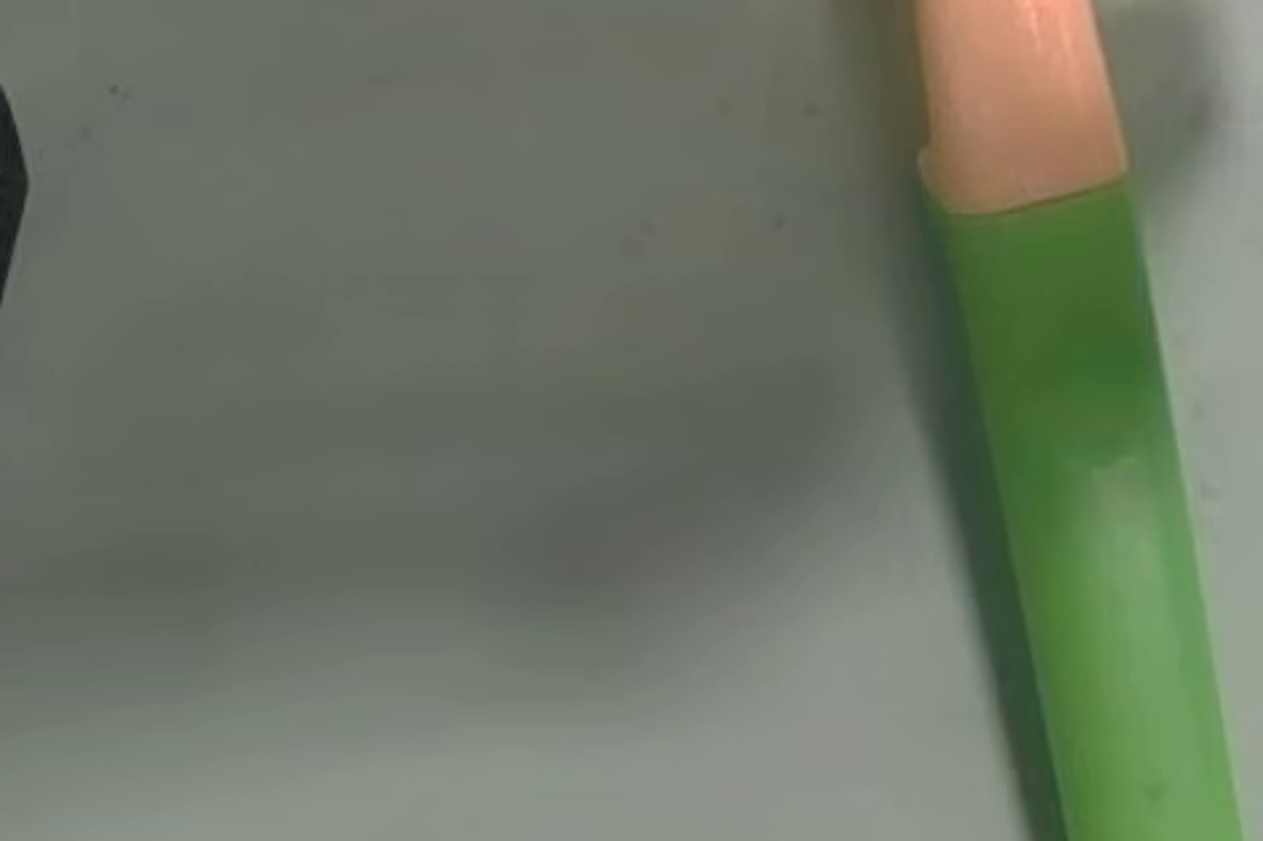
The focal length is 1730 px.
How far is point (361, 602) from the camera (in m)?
0.151
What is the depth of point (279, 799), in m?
0.155
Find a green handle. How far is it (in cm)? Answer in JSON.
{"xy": [1053, 289], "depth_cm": 13.1}
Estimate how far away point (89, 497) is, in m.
0.149
